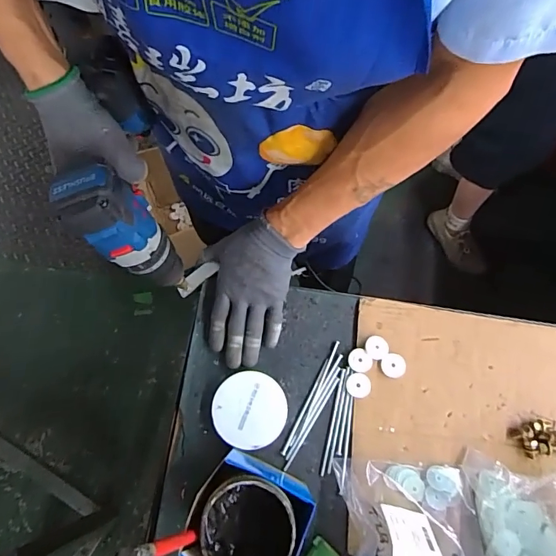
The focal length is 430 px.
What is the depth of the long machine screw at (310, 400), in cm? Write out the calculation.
Endpoints: (339, 342), (283, 456)
Actual size ~ 15.2 cm
Size in pixels = sqrt((339 - 283)**2 + (456 - 342)**2) = 127 px
Depth = focal length * actual size / size in pixels = 430 * 15.2 / 127 = 51.5 cm
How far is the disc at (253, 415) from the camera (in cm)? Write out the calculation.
Endpoints: (249, 370), (249, 450)
Actual size ~ 9.3 cm
Size in pixels = 450 - 370 = 80 px
Depth = focal length * actual size / size in pixels = 430 * 9.3 / 80 = 50.0 cm
